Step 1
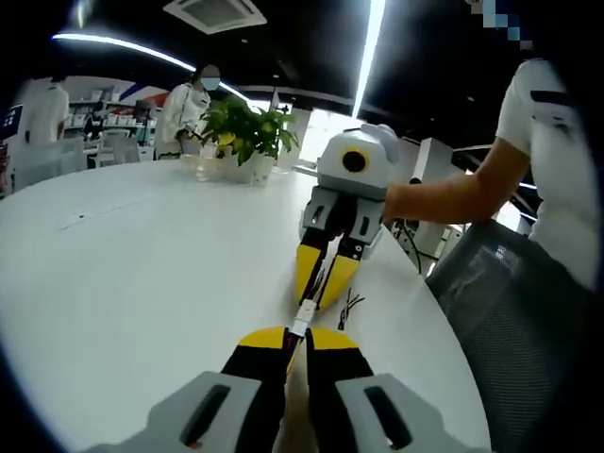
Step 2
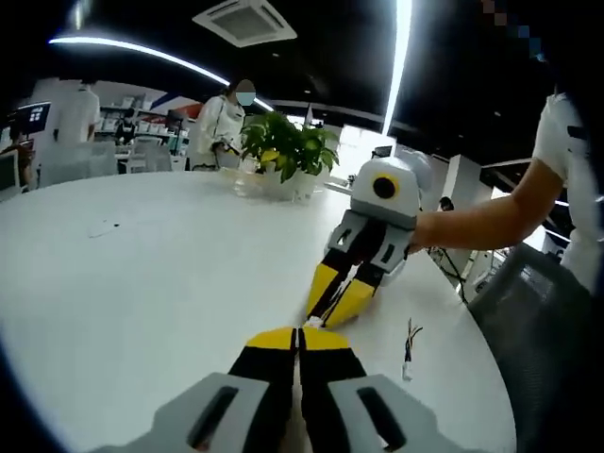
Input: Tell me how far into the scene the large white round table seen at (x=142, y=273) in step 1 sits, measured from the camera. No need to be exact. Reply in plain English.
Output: Looks like 151 mm.
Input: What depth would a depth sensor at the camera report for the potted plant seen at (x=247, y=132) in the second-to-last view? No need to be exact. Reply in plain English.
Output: 588 mm or so.
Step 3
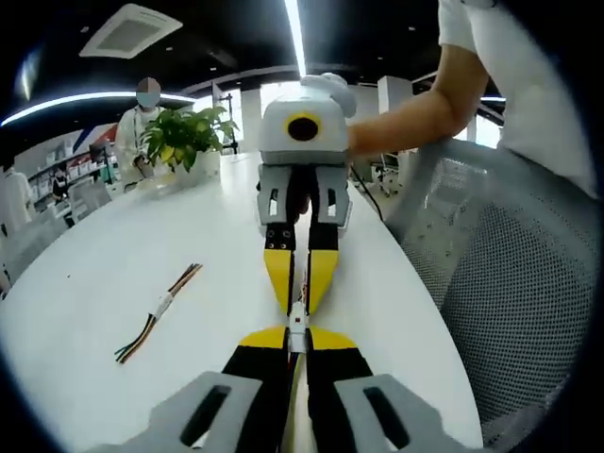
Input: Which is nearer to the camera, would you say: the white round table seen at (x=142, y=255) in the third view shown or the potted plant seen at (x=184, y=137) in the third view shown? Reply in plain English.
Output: The white round table is nearer.
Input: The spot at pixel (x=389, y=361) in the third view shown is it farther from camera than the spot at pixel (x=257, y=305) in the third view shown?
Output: no
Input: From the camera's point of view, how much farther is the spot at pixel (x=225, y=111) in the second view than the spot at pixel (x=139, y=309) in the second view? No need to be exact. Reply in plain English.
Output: 1082 mm.
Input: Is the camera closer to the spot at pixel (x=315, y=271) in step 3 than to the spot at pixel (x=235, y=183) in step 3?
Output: yes
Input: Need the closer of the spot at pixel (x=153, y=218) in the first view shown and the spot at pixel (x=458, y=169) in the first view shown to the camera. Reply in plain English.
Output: The spot at pixel (x=153, y=218) in the first view shown is closer to the camera.
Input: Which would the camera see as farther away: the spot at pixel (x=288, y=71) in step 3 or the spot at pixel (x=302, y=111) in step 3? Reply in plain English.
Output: That's the spot at pixel (x=288, y=71) in step 3.
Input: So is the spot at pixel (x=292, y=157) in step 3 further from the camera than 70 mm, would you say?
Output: yes
